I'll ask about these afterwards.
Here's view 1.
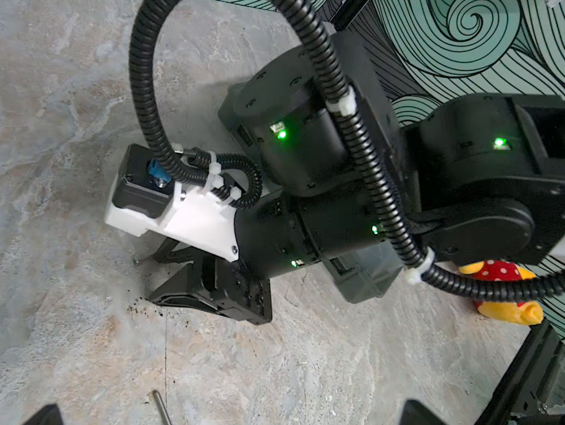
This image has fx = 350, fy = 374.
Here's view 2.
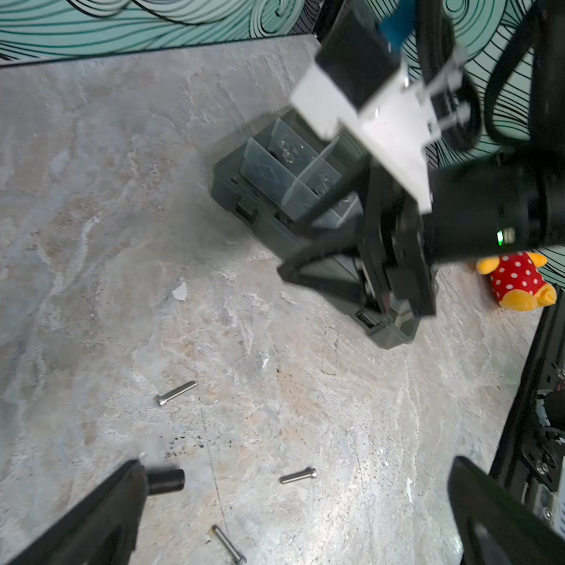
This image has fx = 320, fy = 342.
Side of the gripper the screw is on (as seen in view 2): left
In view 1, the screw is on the left.
